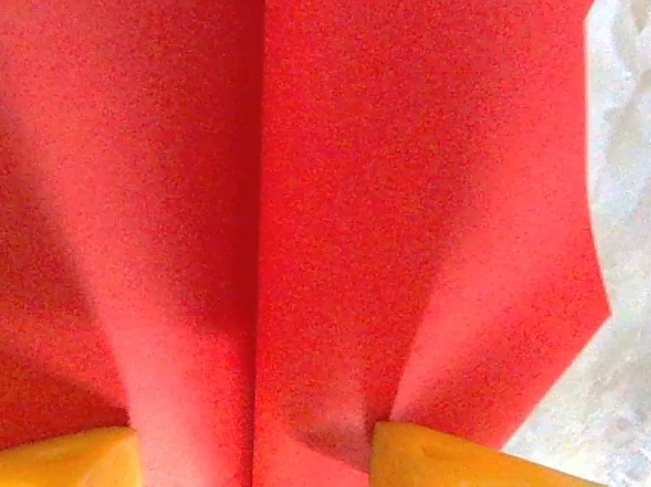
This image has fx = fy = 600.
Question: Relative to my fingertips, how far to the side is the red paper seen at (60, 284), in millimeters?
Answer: 23 to the left

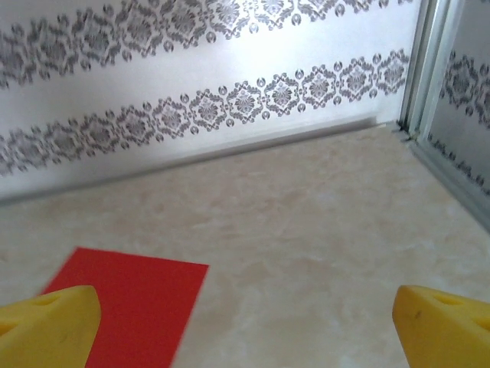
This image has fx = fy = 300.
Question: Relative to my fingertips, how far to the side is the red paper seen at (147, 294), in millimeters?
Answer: 108 to the left

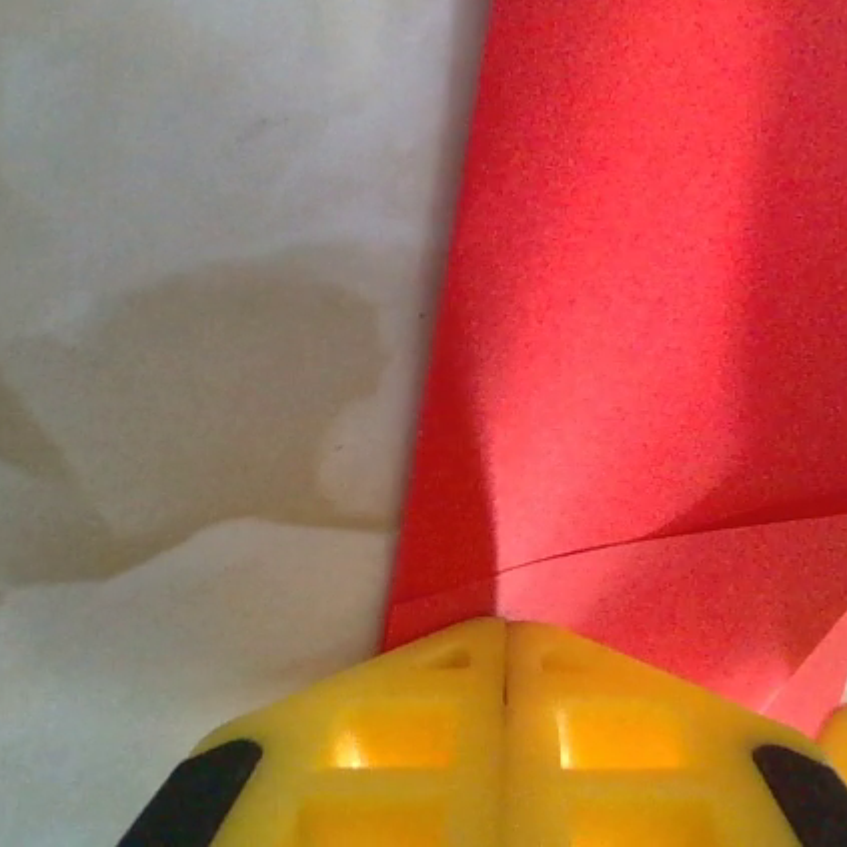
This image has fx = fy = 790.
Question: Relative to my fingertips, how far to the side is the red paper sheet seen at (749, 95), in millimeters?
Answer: 28 to the right

